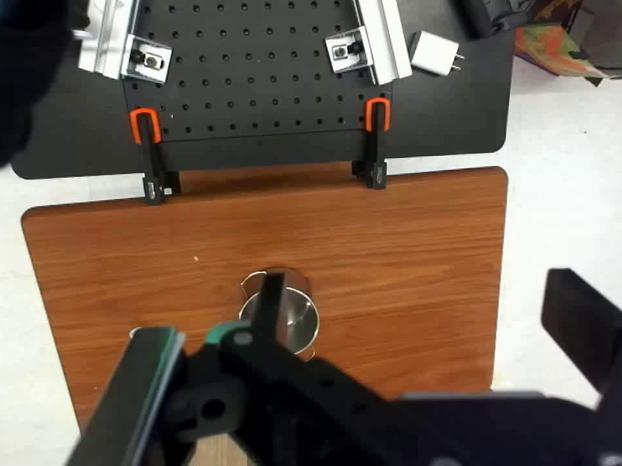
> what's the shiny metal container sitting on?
a brown wood-grain tabletop
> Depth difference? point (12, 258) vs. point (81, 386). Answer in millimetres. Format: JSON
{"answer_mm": 721}
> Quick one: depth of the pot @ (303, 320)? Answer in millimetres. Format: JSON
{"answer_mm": 587}
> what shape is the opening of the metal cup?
round
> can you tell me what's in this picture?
a view from above of a shiny metal cup on a brown wood-grain table, next to a black table with a perforated board, orange and black clamps, metal brackets and a white plug adapter, with dark gripper parts in the foreground.
